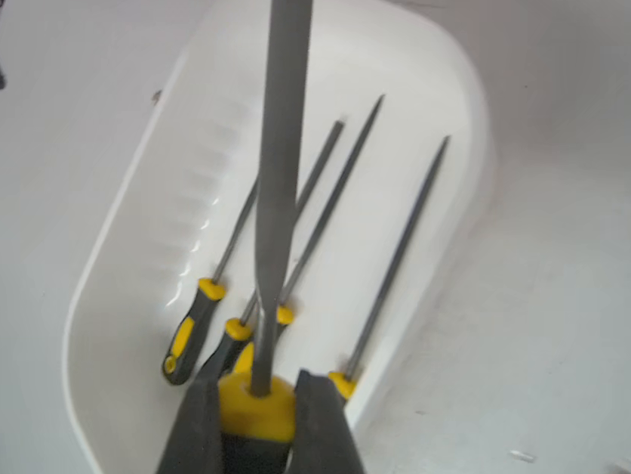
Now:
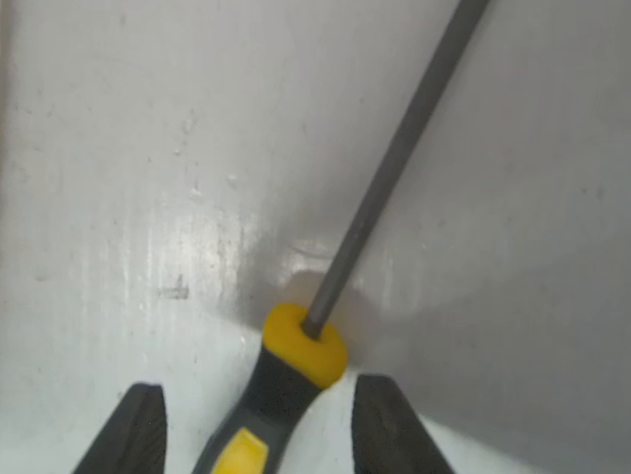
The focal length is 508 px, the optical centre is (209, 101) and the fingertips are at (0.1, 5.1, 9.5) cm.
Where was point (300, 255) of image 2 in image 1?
[626, 464]
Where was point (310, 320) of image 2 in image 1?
out of view
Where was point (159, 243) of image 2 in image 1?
[519, 423]
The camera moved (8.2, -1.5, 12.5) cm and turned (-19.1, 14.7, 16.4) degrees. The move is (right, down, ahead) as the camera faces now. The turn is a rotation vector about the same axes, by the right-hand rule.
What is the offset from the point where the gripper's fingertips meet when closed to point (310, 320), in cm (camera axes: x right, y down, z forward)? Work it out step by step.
Same point in image 1: out of view, so can't triangulate
Estimated depth ≈ 9.8 cm
Right of the camera ≈ 1.9 cm
Down from the camera ≈ 3.9 cm
From the fingertips = (right, down, depth) - fingertips = (1.9, 3.9, 9.8) - (0.1, 5.1, 9.5) = (1.8, -1.2, 0.3) cm
Is that point where the fingertips would close? maybe
